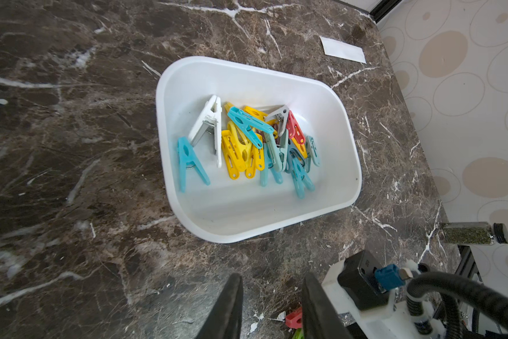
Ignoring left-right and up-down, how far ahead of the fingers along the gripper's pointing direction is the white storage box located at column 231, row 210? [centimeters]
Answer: Roughly 12.5 cm ahead of the tips.
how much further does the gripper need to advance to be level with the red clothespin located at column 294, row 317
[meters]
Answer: About 0.074 m, forward only.
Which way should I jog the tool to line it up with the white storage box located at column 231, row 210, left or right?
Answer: For the white storage box located at column 231, row 210, it's left.
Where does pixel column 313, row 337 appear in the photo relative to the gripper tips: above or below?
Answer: In the photo, pixel column 313, row 337 is below the gripper tips.
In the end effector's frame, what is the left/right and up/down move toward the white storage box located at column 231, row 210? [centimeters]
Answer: Aligning the claw with the white storage box located at column 231, row 210 in the end effector's frame takes 4.8 cm to the left and 5.2 cm down.
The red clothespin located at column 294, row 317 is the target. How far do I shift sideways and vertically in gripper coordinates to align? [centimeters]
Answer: The alignment correction needed for the red clothespin located at column 294, row 317 in the gripper frame is 2.8 cm to the right and 16.1 cm down.
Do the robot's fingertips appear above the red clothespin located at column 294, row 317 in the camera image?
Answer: Yes.
